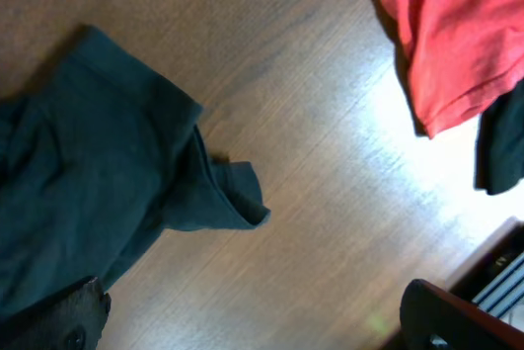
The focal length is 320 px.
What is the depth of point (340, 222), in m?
0.298
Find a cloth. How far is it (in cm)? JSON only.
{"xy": [79, 171], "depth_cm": 19.6}
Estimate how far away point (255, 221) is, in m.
0.189
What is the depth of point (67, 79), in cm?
20.2
